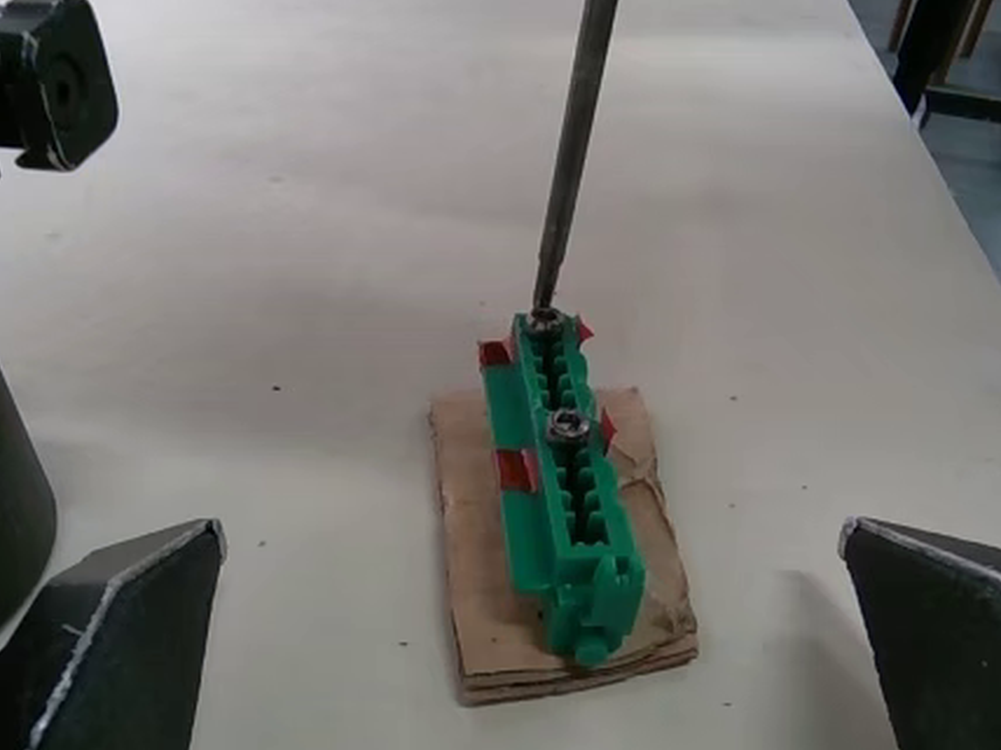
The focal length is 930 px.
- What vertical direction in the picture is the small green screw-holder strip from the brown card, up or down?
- up
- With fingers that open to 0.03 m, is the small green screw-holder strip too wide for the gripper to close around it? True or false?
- false
